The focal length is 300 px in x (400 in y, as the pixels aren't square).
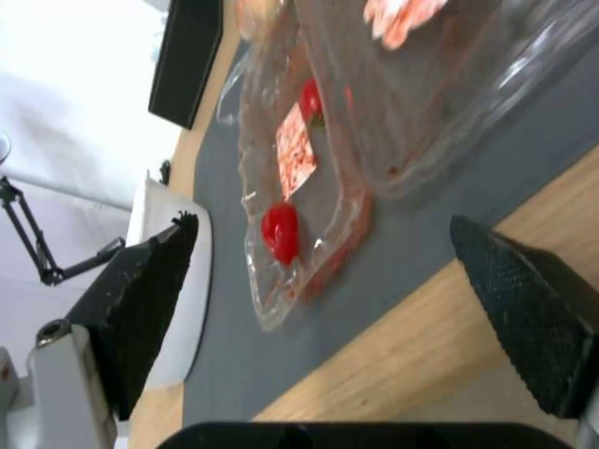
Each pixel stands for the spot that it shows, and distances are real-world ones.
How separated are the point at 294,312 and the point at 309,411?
51 mm

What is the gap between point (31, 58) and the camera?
2.218 feet

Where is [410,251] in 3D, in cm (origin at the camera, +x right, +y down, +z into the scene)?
(5.4, 1.1, 15.0)

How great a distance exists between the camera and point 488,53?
0.132 metres

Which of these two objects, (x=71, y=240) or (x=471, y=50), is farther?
(x=71, y=240)

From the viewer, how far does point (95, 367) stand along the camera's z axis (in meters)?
0.070

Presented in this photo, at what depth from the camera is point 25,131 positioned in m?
0.785

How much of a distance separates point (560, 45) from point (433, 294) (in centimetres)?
8.5

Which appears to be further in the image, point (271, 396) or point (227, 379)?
point (227, 379)

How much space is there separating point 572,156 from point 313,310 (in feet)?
0.474

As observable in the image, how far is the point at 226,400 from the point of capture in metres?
0.291

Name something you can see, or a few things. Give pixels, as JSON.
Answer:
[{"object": "tray", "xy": [324, 156]}]

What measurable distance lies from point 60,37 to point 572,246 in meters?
0.887

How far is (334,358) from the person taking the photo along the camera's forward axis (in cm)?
18.1

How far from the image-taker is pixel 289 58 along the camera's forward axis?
0.965ft

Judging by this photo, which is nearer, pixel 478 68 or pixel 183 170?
pixel 478 68

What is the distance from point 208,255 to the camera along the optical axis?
1.251ft

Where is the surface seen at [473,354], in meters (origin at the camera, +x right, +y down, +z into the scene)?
(0.069, 0.040, 0.122)
